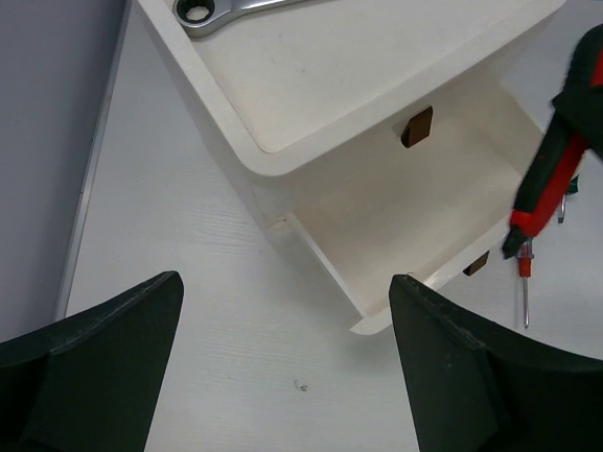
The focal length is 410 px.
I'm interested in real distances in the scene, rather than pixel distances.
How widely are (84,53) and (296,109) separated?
15.97 inches

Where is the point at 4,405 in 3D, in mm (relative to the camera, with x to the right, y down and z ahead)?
(-45, 27, 61)

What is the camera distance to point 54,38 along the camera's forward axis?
473mm

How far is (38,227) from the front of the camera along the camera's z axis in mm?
476

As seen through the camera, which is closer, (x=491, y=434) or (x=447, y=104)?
(x=491, y=434)

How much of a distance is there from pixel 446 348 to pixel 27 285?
1.693 ft

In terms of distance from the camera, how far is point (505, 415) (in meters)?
0.07

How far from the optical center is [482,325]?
93mm

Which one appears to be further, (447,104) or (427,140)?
(427,140)

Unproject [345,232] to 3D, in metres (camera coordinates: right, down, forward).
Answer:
(0.044, 0.006, 0.413)

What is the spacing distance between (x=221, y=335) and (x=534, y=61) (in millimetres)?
550

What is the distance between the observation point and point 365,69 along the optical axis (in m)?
0.28

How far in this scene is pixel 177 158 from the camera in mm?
524

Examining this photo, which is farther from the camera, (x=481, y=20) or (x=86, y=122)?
(x=86, y=122)

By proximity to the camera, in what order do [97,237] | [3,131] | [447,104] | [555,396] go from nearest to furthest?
[555,396]
[447,104]
[3,131]
[97,237]

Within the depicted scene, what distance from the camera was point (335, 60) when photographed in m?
0.28

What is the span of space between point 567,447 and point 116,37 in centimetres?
69.6

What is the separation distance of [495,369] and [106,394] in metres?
0.08

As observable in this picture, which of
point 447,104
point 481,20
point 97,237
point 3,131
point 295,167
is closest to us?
point 295,167

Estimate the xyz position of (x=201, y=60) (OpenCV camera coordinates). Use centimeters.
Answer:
(-6.4, -10.6, 26.1)

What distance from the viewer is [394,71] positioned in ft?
0.93

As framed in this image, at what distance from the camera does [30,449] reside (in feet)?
0.22

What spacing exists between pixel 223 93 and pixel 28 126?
0.31 m
